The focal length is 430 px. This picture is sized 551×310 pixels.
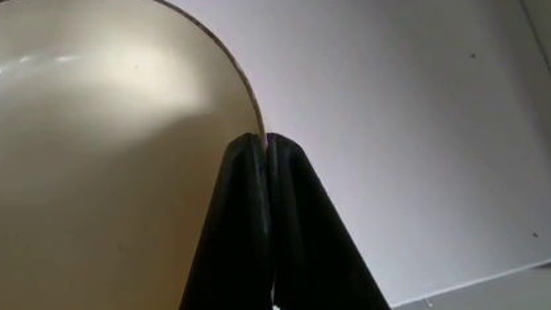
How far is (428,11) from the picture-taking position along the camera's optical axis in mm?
181

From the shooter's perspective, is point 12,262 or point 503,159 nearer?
point 12,262

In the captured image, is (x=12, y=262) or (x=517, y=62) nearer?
(x=12, y=262)

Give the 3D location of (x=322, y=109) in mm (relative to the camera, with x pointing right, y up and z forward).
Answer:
(18, 18, 170)

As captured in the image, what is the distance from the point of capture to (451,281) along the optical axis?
179mm

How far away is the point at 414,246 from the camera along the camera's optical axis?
176 millimetres

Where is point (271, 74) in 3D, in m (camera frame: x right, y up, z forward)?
(-0.002, 0.032, 0.171)

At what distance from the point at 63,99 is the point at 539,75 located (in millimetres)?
191

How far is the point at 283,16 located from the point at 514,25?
0.317ft

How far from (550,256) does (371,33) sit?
0.12 metres

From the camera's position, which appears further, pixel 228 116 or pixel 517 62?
pixel 517 62

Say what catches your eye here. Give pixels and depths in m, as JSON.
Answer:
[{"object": "dish", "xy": [37, 185], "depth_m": 0.145}, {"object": "white shelf", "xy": [443, 120], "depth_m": 0.180}]

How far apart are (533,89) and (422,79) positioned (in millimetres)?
48

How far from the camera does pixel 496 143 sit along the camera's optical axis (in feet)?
0.60

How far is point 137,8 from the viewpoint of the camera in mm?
139

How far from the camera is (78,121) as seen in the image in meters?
0.15

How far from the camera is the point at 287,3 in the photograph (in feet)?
0.58

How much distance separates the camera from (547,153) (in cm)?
18.8
